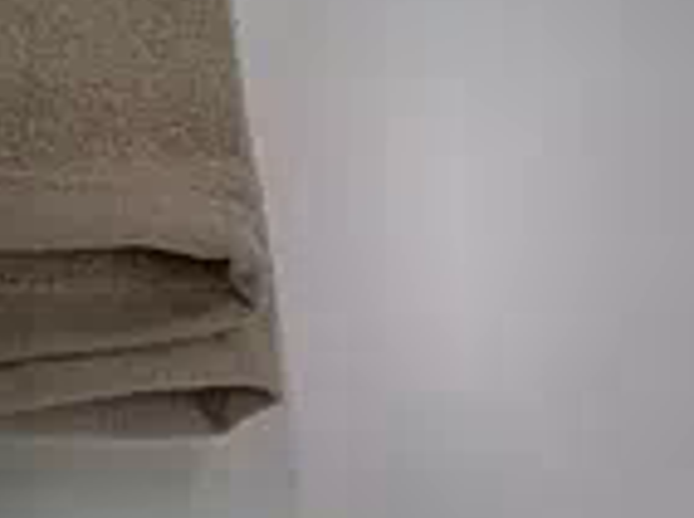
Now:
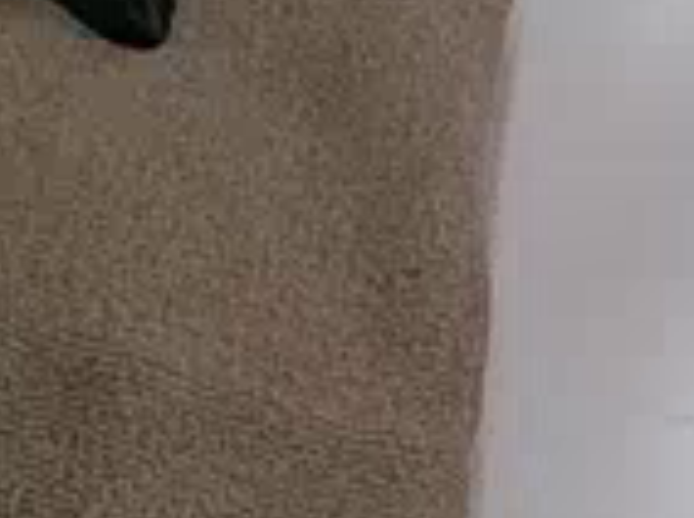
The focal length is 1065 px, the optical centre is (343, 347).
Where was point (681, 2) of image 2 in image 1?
out of view
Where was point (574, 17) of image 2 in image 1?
out of view
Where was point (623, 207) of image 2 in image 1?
out of view
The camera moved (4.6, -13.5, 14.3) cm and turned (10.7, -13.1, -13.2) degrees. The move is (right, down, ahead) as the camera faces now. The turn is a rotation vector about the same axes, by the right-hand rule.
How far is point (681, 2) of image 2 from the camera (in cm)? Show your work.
Match in image 1: out of view, so can't triangulate
Depth by eye ≈ 38.4 cm
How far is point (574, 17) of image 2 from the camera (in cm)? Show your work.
Match in image 1: out of view, so can't triangulate
Depth by eye ≈ 35.4 cm
